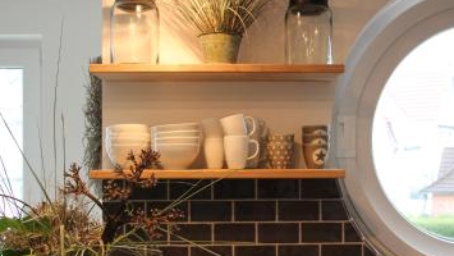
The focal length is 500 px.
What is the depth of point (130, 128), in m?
1.381
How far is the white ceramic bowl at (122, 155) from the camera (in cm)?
138.1
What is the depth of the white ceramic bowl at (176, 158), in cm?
136.4
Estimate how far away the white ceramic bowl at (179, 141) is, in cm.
135.2
